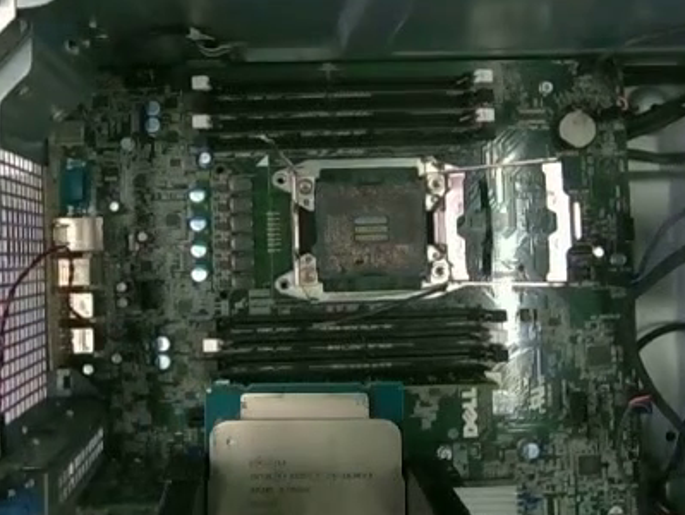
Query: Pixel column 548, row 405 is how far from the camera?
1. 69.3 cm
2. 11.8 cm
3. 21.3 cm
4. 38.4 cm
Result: 4
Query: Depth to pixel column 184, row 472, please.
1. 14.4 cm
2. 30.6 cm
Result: 1
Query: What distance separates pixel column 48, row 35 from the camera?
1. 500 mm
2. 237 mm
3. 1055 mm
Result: 2
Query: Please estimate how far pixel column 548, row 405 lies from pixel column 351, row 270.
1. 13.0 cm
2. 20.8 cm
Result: 1
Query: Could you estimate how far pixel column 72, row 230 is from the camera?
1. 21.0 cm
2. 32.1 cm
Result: 2
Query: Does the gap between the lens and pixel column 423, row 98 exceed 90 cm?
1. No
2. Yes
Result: 1
